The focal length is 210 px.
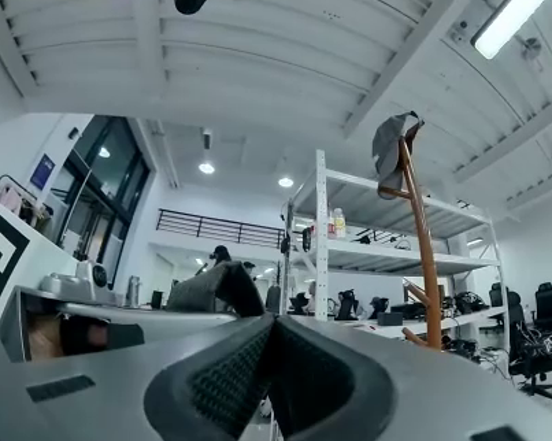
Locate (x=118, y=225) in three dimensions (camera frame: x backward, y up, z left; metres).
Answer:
(-4.550, -0.154, 4.037)

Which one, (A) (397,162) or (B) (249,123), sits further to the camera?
(B) (249,123)

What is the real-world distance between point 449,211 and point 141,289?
7.075m

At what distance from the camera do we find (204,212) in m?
6.483

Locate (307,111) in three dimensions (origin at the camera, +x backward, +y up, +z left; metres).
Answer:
(-1.894, 1.083, -0.317)

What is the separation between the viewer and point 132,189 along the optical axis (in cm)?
495.8

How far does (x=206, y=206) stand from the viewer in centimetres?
657.0

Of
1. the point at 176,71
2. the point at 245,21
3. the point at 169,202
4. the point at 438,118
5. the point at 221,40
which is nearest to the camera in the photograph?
the point at 245,21

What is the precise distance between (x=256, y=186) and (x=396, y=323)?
19.291ft

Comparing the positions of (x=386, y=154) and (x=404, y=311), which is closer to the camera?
(x=386, y=154)

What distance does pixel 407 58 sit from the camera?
1.099 meters

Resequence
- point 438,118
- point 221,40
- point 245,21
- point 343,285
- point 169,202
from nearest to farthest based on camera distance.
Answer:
point 245,21
point 221,40
point 438,118
point 343,285
point 169,202

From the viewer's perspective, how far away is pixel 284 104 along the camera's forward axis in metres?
1.847

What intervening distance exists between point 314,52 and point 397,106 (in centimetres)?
96.2

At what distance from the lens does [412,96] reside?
60.71 inches

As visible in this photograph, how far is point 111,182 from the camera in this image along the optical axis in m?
3.989

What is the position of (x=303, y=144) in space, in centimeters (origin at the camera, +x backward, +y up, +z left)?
(-206.7, 79.3, -28.8)

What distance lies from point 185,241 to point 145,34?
5.784 metres

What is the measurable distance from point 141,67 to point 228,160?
4169 mm

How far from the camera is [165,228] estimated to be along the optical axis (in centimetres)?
616.4

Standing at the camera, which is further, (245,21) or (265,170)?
(265,170)

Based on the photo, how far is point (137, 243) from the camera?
5.134 m

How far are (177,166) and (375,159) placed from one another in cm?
632.5
